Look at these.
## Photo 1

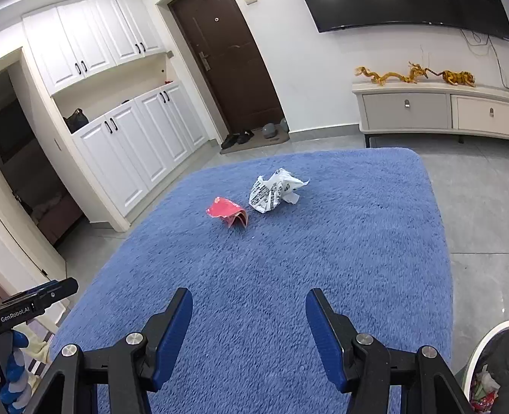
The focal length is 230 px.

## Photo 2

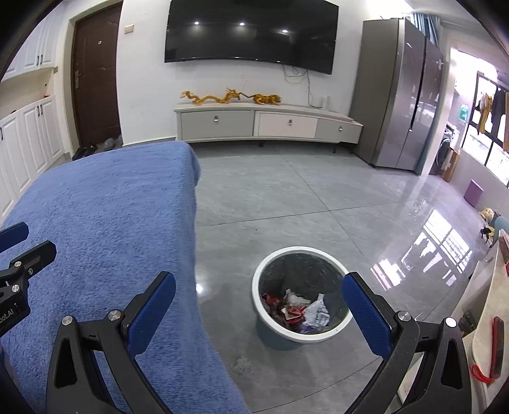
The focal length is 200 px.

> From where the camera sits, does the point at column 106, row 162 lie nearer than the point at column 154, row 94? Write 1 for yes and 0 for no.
1
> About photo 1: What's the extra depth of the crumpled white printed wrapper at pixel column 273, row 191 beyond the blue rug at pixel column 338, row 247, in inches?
3.3
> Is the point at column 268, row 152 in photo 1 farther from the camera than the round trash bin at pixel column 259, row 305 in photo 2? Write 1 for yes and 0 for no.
1
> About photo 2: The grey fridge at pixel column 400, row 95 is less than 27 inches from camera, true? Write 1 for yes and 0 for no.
0
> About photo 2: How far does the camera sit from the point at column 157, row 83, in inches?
49.1
